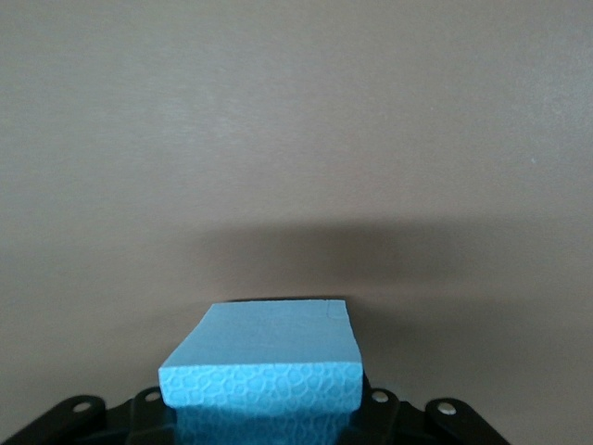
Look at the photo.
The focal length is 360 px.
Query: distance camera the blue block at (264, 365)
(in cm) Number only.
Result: 10.3
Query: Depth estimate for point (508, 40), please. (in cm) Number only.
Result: 15.2
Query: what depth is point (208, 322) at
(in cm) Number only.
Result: 14.2
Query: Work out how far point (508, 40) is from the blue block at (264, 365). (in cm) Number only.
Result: 16.3
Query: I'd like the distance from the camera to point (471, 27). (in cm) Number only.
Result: 15.1
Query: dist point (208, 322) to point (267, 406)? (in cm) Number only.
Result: 4.8
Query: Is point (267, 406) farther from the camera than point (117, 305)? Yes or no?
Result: No
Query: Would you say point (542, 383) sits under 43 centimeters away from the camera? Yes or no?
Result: Yes
